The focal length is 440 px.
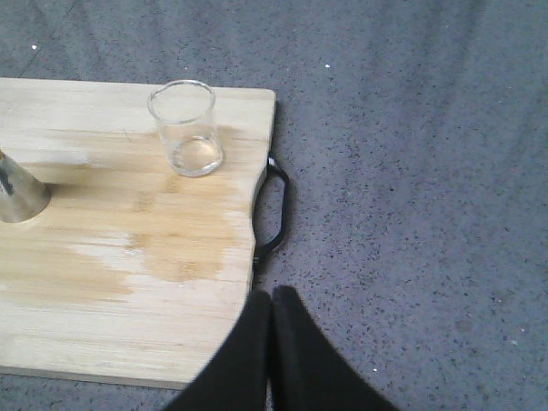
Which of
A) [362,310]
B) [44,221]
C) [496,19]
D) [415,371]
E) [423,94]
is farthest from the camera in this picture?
[496,19]

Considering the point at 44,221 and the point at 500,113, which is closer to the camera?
the point at 44,221

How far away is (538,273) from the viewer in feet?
1.032

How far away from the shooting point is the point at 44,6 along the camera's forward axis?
577 millimetres

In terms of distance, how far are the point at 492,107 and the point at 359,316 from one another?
0.865 ft

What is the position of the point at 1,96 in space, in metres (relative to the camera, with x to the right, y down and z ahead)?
(-0.260, -0.104, 0.428)

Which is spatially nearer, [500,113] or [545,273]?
[545,273]

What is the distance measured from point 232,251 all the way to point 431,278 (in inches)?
5.55

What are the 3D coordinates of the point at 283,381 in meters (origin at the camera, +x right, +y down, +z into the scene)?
(0.002, 0.034, 0.086)

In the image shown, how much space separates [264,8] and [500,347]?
464 mm

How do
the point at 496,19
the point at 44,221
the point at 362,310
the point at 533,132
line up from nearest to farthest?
the point at 362,310 → the point at 44,221 → the point at 533,132 → the point at 496,19

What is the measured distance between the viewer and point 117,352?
26.8 cm

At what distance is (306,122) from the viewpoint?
424 millimetres

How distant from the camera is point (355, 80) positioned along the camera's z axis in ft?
1.520

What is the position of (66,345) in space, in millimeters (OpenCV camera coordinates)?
(-125, 84, 272)

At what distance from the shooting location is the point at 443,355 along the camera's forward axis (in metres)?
0.279

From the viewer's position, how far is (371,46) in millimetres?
500

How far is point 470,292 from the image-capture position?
0.306m

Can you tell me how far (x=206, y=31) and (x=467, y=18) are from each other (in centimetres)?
31.2

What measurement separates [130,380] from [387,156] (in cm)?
26.7

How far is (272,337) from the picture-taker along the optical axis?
0.311ft

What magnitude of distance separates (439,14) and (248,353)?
0.565 meters

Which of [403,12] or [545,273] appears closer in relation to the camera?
[545,273]
